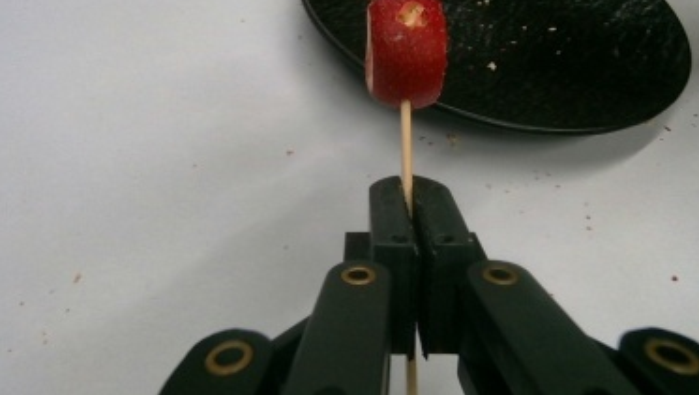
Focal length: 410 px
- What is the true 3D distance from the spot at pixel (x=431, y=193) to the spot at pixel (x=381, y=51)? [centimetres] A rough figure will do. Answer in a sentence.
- I'd say 3 centimetres.
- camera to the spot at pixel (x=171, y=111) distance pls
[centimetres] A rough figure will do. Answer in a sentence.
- It's about 18 centimetres away.
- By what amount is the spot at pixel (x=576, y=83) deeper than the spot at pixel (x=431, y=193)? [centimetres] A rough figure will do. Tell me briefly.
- 10 centimetres.
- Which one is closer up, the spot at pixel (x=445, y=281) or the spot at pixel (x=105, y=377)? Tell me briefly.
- Should be the spot at pixel (x=445, y=281).
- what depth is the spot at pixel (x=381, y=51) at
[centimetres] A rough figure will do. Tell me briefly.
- Approximately 8 centimetres.
